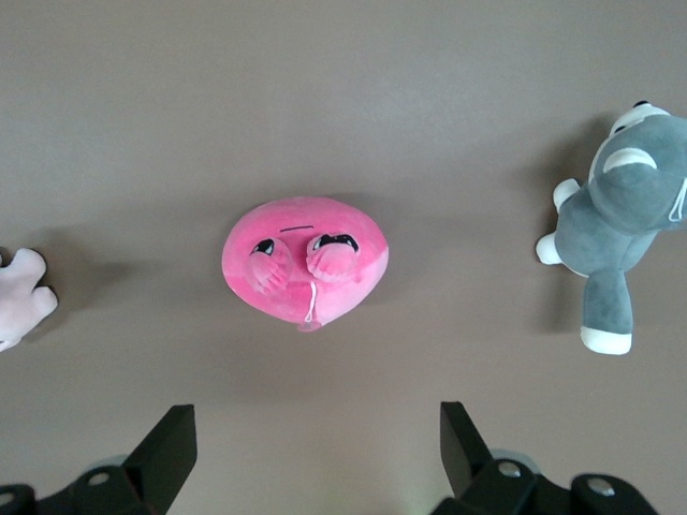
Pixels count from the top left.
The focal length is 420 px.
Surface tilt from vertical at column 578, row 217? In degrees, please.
18°
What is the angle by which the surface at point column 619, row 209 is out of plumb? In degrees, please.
25°
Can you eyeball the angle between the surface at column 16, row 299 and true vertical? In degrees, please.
11°
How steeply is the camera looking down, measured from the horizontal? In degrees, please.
75°
